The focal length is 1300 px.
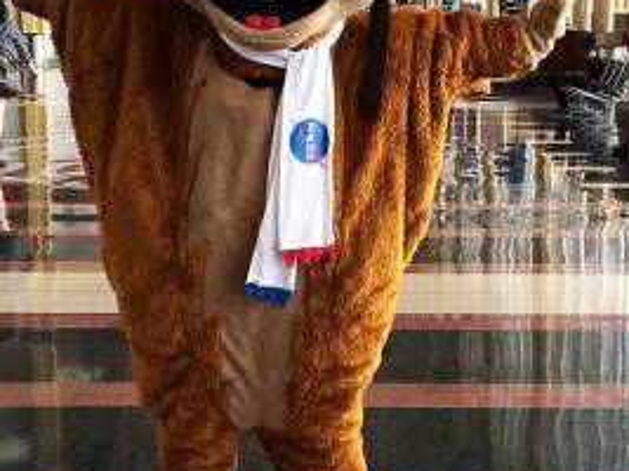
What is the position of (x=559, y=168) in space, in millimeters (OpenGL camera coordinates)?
(2425, 665, -12772)

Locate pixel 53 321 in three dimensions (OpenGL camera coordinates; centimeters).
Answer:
(-126, -41, -633)

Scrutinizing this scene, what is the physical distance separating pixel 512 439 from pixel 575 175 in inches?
314

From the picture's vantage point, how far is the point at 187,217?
117 inches

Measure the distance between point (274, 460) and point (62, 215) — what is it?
6700 mm

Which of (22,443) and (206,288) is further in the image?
(22,443)

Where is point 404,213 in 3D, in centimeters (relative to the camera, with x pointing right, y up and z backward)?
(21, 5, -308)

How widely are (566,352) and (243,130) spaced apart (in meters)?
3.18

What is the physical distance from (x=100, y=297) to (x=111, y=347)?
3.43 feet

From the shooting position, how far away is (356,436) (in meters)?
3.17

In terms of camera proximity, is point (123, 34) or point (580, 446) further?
point (580, 446)

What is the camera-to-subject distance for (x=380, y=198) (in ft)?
9.91

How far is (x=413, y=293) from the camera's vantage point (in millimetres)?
7009

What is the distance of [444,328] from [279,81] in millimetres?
3407

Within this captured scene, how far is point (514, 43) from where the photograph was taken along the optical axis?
3.03 metres

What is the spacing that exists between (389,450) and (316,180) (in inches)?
70.7

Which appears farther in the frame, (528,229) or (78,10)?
(528,229)

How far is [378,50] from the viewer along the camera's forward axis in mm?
3006

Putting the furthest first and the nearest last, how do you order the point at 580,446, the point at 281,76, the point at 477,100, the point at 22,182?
the point at 477,100, the point at 22,182, the point at 580,446, the point at 281,76

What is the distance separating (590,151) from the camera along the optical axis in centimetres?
1441

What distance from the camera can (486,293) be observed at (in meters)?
6.98

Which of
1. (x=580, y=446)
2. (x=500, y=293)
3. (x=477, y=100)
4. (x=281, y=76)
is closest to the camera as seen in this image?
(x=281, y=76)

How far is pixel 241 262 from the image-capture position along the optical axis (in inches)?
118
